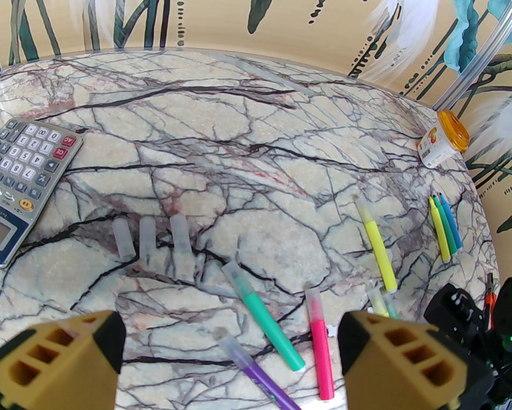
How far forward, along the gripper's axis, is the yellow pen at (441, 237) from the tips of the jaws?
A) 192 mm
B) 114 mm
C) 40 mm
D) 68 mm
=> A
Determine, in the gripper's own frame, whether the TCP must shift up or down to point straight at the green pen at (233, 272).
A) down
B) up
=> A
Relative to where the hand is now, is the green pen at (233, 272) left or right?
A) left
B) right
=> B
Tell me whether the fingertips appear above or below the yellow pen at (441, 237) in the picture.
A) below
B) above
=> A
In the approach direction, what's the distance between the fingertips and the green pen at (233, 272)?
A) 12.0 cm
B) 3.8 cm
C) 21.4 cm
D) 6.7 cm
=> A
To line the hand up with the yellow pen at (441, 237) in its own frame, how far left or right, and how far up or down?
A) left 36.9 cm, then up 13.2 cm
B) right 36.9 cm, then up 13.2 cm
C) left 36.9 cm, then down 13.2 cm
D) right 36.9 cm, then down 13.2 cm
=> D
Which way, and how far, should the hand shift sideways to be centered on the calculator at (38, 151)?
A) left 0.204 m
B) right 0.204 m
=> A
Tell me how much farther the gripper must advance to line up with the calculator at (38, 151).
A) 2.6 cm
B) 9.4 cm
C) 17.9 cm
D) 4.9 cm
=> C
